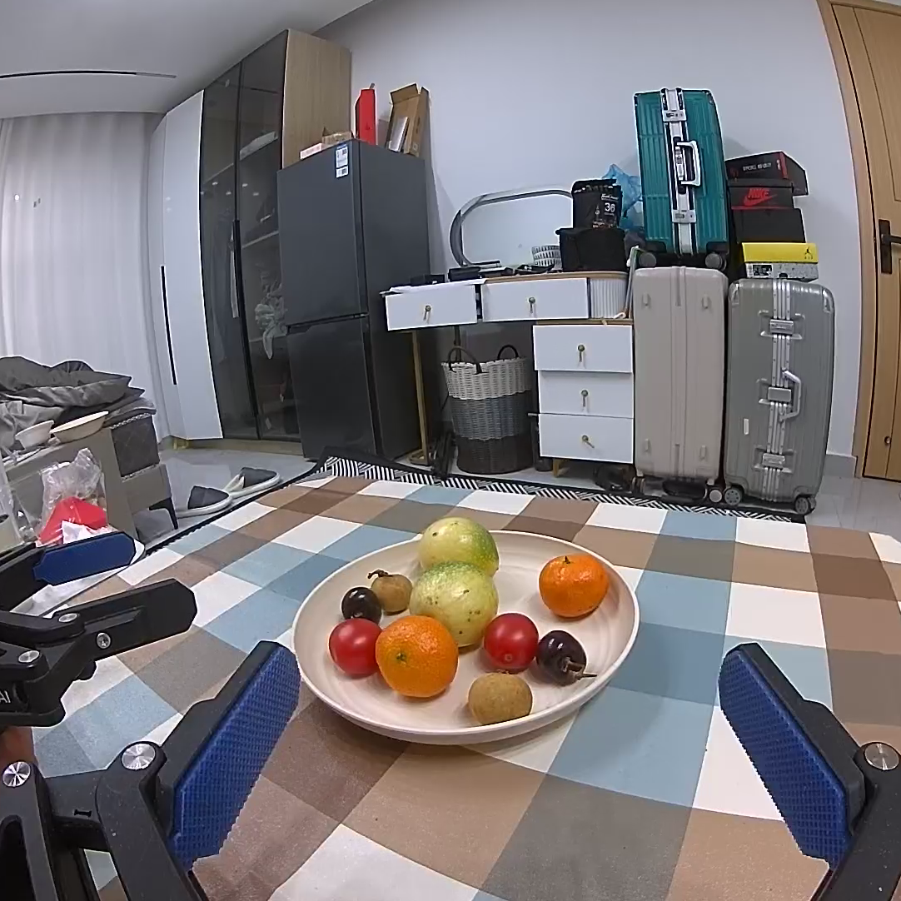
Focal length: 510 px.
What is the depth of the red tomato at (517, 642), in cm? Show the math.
Physical span ≈ 2.9 cm
Endpoints: (484, 642), (537, 642)
Span in pixels = 537 - 484 = 53 px
Depth = focal length * physical span / span in pixels = 510 * 2.9 / 53 = 27.9 cm
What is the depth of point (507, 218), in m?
2.445
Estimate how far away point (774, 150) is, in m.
1.781
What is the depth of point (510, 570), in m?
0.375
